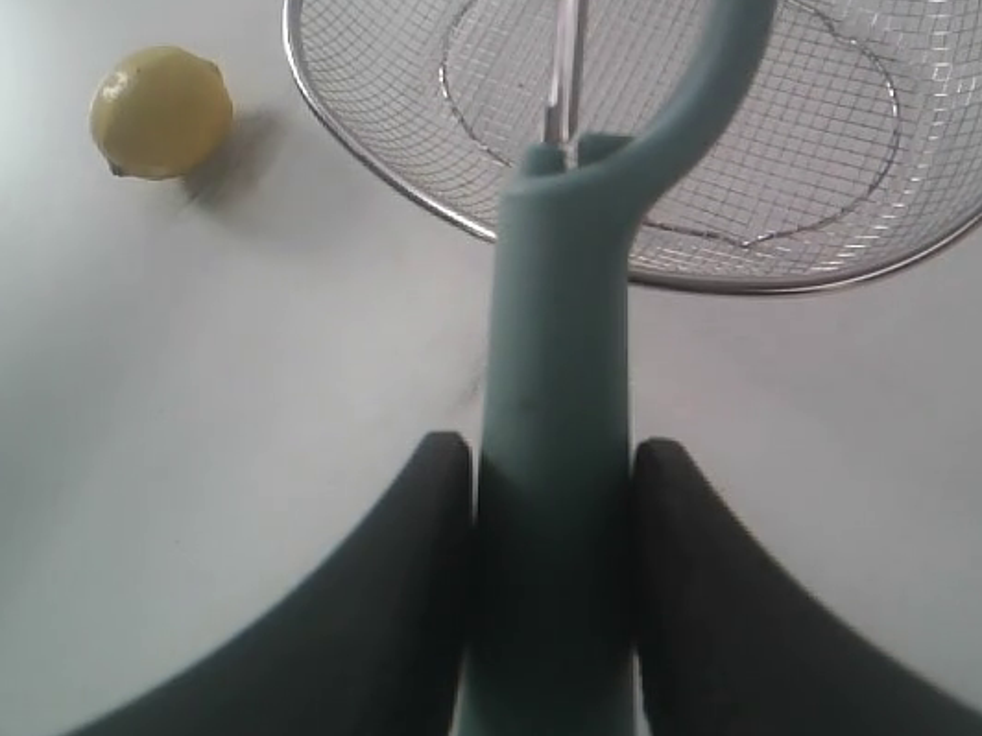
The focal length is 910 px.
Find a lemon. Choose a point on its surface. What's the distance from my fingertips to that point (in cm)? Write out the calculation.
Where the fingertips would meet: pixel (564, 519), depth ≈ 12.0 cm
Lemon: pixel (161, 111), depth ≈ 40.7 cm
Ahead = object depth - fingertip depth = 40.7 - 12.0 = 28.7 cm
Right of the fingertips ≈ -17.5 cm
Down from the fingertips ≈ -10.2 cm
Straight-line distance = √(ahead² + right² + down²) = √(28.7² + (-17.5)² + (-10.2)²) = 35.1 cm
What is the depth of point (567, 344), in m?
0.111
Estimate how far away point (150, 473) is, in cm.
40.2
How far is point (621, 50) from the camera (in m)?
0.428
